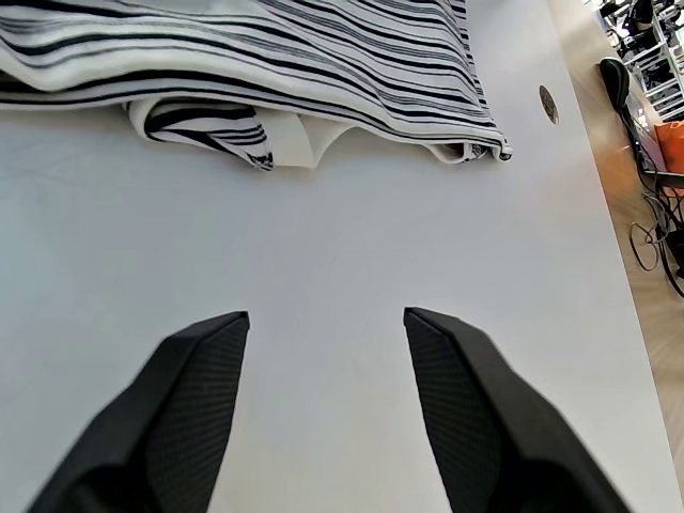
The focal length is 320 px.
In terms of distance from the camera, by what margin does the spot at (280,158) exceed the spot at (431,332)? Roughly is fine.

0.08 m

camera to the spot at (130,232) distance pls
Roughly is fine.

0.13 m

In this picture, how far from the camera is the spot at (19,302)? Roughly is fine.

0.11 m

is the spot at (174,25) closer than 0.2 m to the camera

yes

Distance of the spot at (314,413) from the lens? Roughly is fine.

0.15 m

How far is the spot at (130,232) to the spot at (431,332)? Roughly is fine.

0.12 m

What is the distance between the spot at (421,385) and the spot at (19,302), measured point to point? Roughly is fine.

0.14 m

